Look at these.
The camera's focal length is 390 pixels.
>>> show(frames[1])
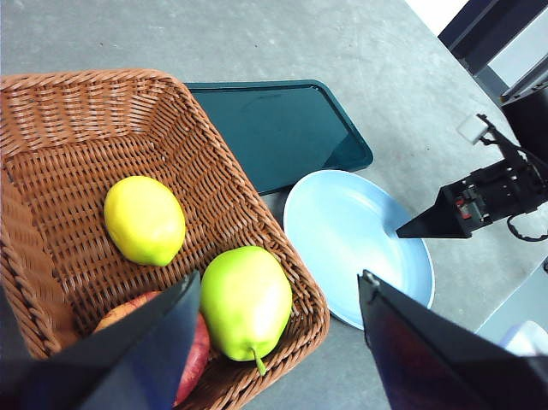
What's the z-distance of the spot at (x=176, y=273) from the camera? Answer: 13.1 inches.
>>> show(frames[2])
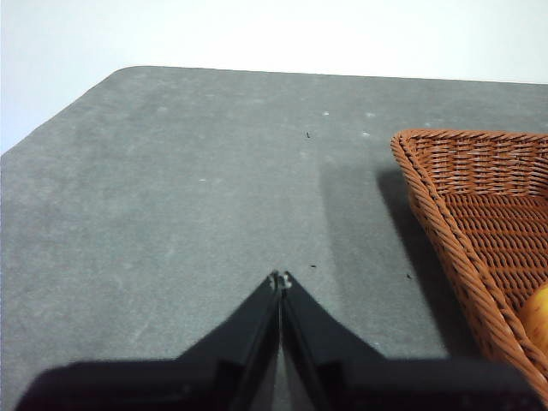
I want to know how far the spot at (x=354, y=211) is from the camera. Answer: 14.5 inches.
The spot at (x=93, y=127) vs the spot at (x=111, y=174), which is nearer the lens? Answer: The spot at (x=111, y=174).
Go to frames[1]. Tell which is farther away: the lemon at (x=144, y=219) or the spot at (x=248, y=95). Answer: The spot at (x=248, y=95).
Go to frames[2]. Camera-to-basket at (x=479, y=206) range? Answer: 14.4 inches.
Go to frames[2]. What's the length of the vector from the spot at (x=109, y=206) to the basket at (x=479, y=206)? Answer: 13.4 inches.
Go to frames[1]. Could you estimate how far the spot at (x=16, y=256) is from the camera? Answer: 9.3 inches.
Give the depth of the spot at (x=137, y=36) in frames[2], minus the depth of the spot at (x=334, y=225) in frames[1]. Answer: 8.7 inches.
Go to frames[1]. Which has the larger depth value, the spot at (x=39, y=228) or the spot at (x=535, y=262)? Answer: The spot at (x=535, y=262).
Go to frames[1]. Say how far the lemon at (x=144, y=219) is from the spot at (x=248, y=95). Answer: 11.1 inches.
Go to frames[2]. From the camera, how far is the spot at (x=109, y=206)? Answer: 14.0 inches.
